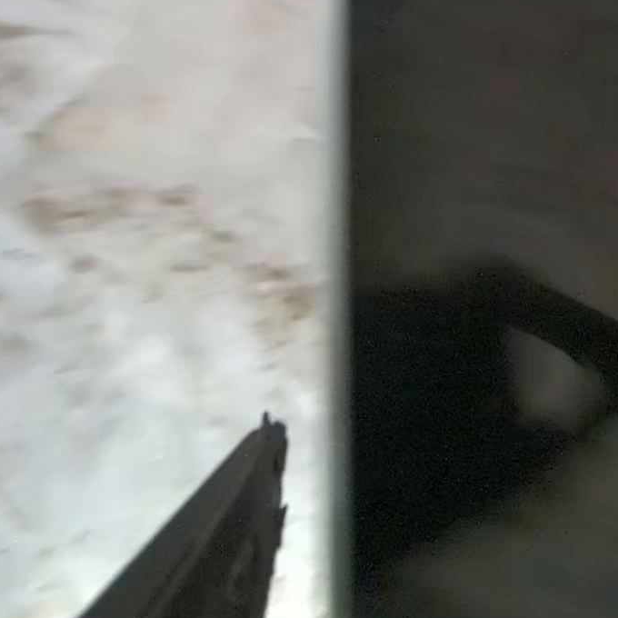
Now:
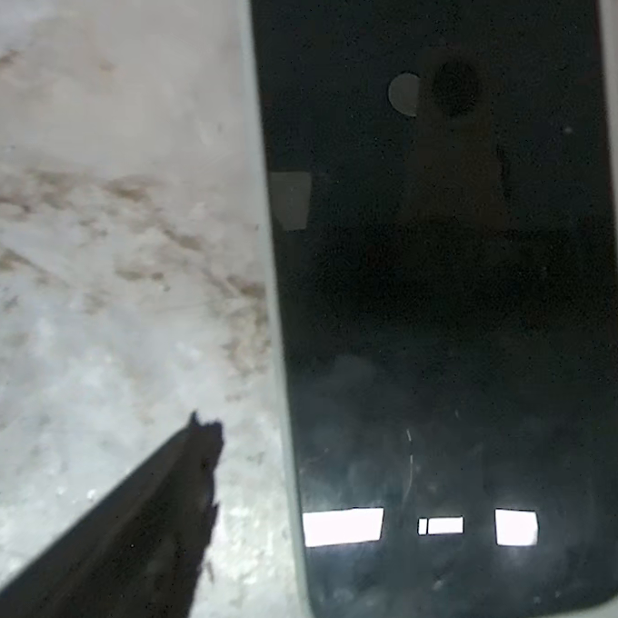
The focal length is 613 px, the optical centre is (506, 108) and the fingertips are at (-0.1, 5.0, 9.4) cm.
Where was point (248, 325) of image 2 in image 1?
[277, 304]
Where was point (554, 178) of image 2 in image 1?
[522, 156]
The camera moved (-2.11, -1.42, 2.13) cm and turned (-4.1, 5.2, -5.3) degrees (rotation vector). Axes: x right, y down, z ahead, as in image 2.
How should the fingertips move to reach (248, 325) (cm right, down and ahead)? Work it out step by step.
Same point in image 1: (277, 304)
Lens distortion: small
Without the rotation = (277, 304) rotated by (4.1, -5.2, 5.3) degrees = (201, 239)
Parallax in y = 239 - 325 = -86 px
Pixels from centre = 239 - 108 = 131 px
Depth = (focal length * move down - pixels from centre * move ahead) / parallax = (613 * (-1.42) - 131 * 2.13) / (-86) = (-870.46 - 279.03) / (-86) = -1149.49 / (-86) = 13.4 cm
Right of the camera ~ -5.6 cm
Down from the camera ~ 4.5 cm
From the fingertips = (right, down, depth) - fingertips = (-5.6, 4.5, 13.4) - (-0.1, 5.0, 9.4) = (-5.5, -0.5, 4.0) cm
Between the fingers? no
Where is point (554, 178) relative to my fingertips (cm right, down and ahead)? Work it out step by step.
Same point in image 1: (522, 156)
Lens distortion: small
Without the rotation = (522, 156) rotated by (4.1, -5.2, 5.3) degrees = (464, 111)
Parallax in x = 464 - 554 = -90 px
Pixels from centre = 464 - 506 = -42 px
Depth = (focal length * move right - pixels from centre * move ahead) / parallax = (613 * (-2.11) - (-42) * 2.13) / (-90) = (-1293.43 - (-89.46)) / (-90) = -1203.97 / (-90) = 13.4 cm
Right of the camera = (x - centre x) * depth / focal length = (554 - 506) * 13.4 / 613 = 1.0 cm
Down from the camera = (y - centre y) * depth / focal length = (178 - 108) * 13.4 / 613 = 1.5 cm
From the fingertips = (right, down, depth) - fingertips = (1.0, 1.5, 13.4) - (-0.1, 5.0, 9.4) = (1.1, -3.5, 4.0) cm
Between the fingers? no
